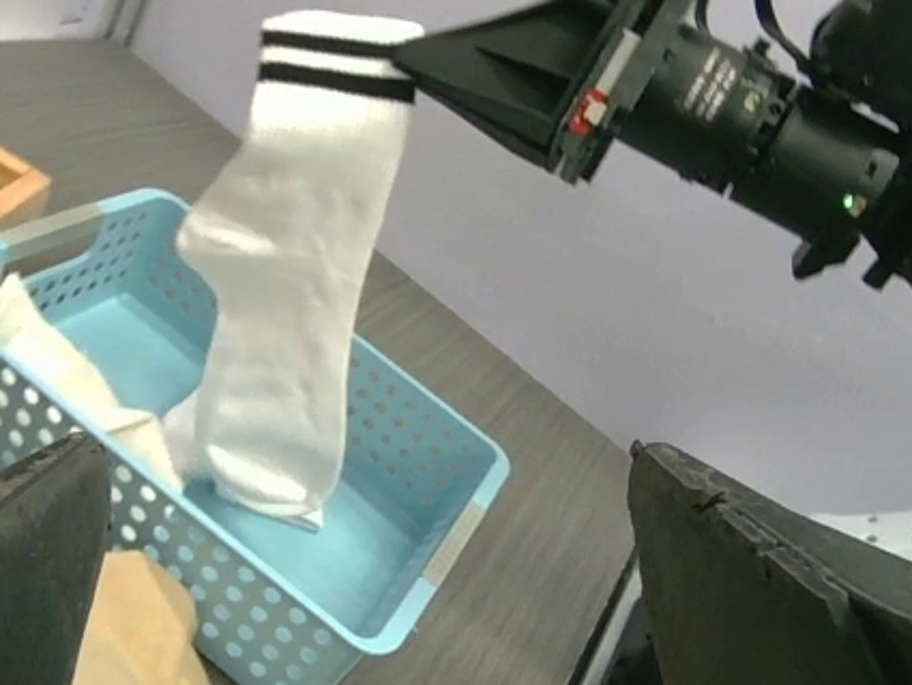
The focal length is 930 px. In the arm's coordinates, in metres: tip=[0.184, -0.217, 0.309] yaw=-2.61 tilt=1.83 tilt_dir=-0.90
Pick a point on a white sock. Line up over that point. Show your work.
White sock: at (284, 224)
Where the gripper would land: below the picture
Gap right in the picture ~ 0.003 m
Gap up in the picture ~ 0.260 m
Picture right, in the arm's axes = (cos(yaw), sin(yaw)) = (cos(-2.61), sin(-2.61)) = (-0.862, -0.507)
Picture up, in the arm's axes = (-sin(yaw), cos(yaw)) = (0.507, -0.862)
Move = gap right * picture right + gap up * picture up = 0.003 * (-0.862, -0.507) + 0.260 * (0.507, -0.862) = (0.129, -0.226) m
New position = tip + move = (0.184, -0.217) + (0.129, -0.226) = (0.313, -0.443) m
Length of the move = sqrt(0.129**2 + (-0.226)**2) = 0.260 m
Lined up already (within 0.02 m)? 0.260 >= 0.02, so no
